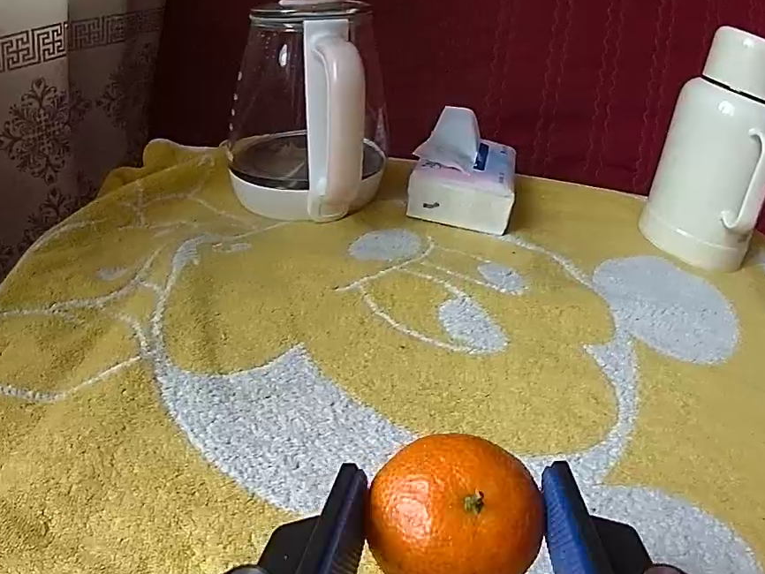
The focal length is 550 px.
**Question:** In an unmirrored copy of the camera image, which side of the kettle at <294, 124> would the tissue pack appear on: left or right?
**Answer:** right

**Question:** Suppose the kettle leans over sideways onto the tissue pack. Which side of the kettle should be propped, left or right, camera's view?
**Answer:** right

**Question:** Would a line sliding down from the top of the photo reach the kettle before the tangerine at <457, 506>?
**Answer:** yes

**Question:** If the lens is focused on the tangerine at <457, 506>, should I tell the photographer to turn the focus farther or nearer to sharpen the tissue pack?
**Answer:** farther

**Question:** Suppose the tissue pack and the tangerine at <457, 506> were shifted, keeping their distances from the camera, so it looked straight through both. Which would be at the back, the tangerine at <457, 506> or the tissue pack?
**Answer:** the tissue pack

**Question:** Cropping in from just one edge, from which edge, bottom or top, would the kettle survive longer than the tangerine at <457, 506>?
**Answer:** bottom

